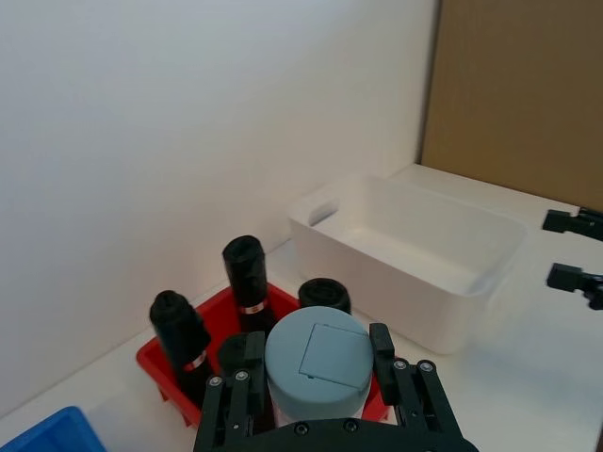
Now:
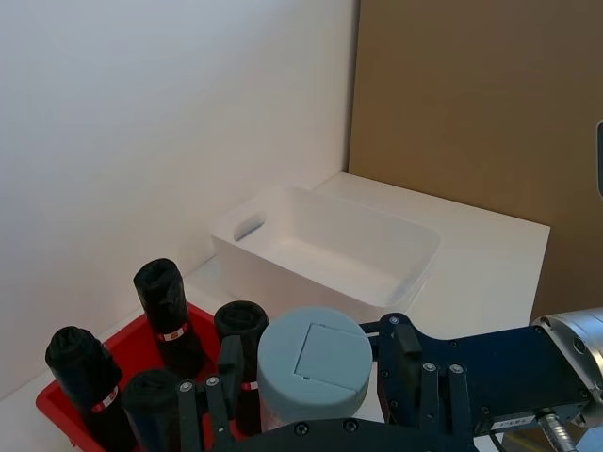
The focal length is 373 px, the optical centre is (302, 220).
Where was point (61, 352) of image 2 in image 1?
[162, 312]
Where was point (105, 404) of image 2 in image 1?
[195, 365]
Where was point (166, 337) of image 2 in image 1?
[247, 310]
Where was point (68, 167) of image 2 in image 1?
[165, 148]
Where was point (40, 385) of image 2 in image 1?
[135, 345]
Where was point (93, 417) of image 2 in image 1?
[184, 375]
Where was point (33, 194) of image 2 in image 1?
[136, 172]
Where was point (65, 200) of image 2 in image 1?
[161, 179]
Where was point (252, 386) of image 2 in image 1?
hidden
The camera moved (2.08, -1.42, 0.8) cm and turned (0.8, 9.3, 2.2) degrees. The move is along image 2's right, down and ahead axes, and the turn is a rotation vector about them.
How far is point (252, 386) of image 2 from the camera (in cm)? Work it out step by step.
Match in image 1: hidden, so can't triangulate
Depth ≈ 34.4 cm
